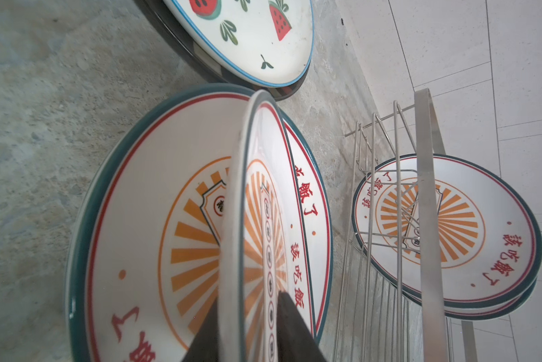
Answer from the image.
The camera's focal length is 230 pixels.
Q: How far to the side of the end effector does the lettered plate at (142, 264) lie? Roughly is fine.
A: left: 5 centimeters
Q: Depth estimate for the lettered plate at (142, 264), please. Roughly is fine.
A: 11 centimeters
